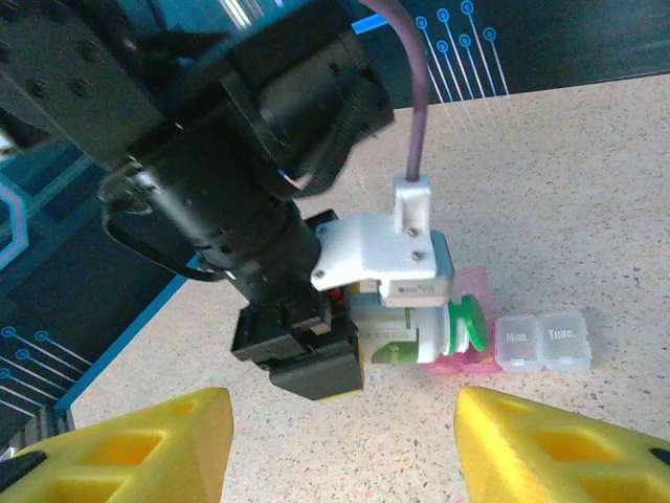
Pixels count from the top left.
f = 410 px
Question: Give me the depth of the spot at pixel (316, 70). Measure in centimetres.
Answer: 17.3 centimeters.

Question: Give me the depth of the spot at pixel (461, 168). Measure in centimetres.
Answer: 50.1 centimeters.

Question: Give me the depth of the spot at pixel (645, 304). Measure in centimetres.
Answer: 28.0 centimeters.

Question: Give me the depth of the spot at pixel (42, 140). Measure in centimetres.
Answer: 17.0 centimeters.

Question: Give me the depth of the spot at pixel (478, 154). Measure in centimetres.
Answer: 50.0 centimeters.

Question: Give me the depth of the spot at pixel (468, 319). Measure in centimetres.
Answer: 26.2 centimeters.

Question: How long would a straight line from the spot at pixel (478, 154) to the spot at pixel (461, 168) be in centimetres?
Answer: 2.7 centimeters.

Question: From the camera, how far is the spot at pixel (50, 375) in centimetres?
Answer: 67.1 centimeters.

